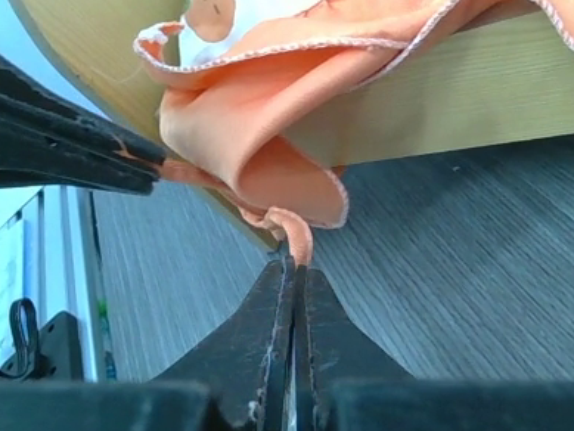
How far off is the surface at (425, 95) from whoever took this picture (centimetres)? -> About 21.2 centimetres
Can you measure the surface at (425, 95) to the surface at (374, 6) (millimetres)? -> About 35 millimetres
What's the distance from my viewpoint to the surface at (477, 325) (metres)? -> About 0.244 metres
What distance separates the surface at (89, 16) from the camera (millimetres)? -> About 269 millimetres
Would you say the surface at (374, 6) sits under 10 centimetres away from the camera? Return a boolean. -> False
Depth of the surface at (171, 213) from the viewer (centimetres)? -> About 44.0 centimetres
